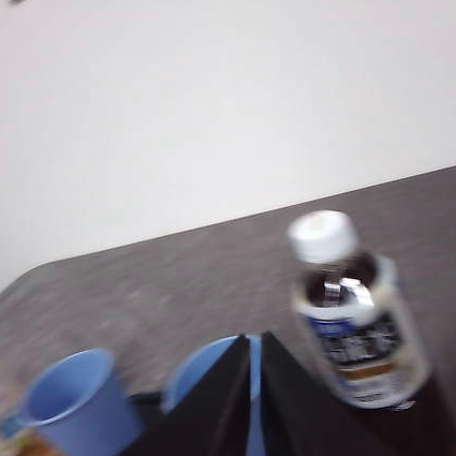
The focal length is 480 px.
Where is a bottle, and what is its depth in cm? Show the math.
Position in the image: (348, 302)
Opposite edges: (319, 370), (417, 332)
Apparent size = √((417 - 319)² + (370 - 332)²) = 105 px
Real size ≈ 6.1 cm
Distance = focal length × real size / apparent size = 480 × 6.1 / 105 = 27.9 cm
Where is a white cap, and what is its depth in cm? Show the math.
Position in the image: (322, 237)
Opposite edges: (293, 248), (352, 225)
Apparent size = √((352 - 293)² + (248 - 225)²) = 63 px
Real size ≈ 3.5 cm
Distance = focal length × real size / apparent size = 480 × 3.5 / 63 = 26.7 cm
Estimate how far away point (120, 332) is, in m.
0.681
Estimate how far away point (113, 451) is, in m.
0.417
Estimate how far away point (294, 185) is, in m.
0.811
